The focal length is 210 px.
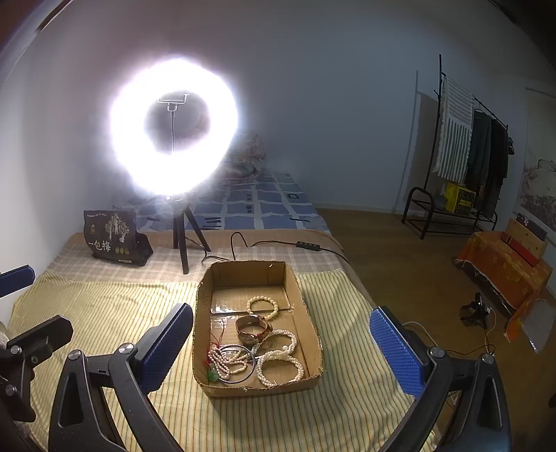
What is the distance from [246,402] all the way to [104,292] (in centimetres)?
40.4

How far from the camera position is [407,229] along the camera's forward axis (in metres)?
1.665

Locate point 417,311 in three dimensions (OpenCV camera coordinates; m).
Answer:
(0.673, 0.337, 0.845)

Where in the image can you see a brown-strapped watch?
(253, 329)

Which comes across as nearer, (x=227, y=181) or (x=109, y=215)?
(x=109, y=215)

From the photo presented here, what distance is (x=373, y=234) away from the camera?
152.6 centimetres

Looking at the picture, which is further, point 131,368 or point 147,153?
point 147,153

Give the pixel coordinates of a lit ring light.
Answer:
(174,129)

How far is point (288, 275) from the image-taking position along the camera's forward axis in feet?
1.403

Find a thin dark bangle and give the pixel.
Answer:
[236, 365]

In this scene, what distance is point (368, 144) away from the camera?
5.377 ft

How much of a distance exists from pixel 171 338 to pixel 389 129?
2.104m

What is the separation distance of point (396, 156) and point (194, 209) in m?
1.823

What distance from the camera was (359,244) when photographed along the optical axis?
137.7 centimetres

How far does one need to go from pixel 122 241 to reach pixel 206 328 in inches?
13.64

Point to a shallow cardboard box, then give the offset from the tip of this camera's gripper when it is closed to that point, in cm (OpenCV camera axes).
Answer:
(205, 306), offset (-13.6, 8.2, 23.3)

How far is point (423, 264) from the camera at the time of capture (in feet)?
3.938

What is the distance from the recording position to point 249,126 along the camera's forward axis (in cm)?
148.6

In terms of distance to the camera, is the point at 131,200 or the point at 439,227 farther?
the point at 439,227

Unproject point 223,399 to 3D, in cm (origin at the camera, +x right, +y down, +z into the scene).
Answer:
(-8.0, 22.7, 23.9)

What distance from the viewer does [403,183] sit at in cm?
183.7
